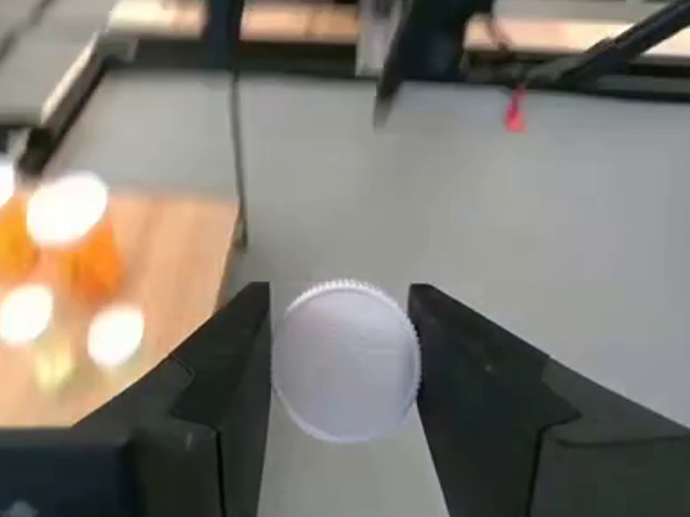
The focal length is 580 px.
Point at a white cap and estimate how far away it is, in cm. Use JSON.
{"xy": [66, 204], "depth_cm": 33.7}
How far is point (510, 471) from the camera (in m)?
0.07
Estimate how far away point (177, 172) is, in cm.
52.5
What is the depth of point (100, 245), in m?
0.35
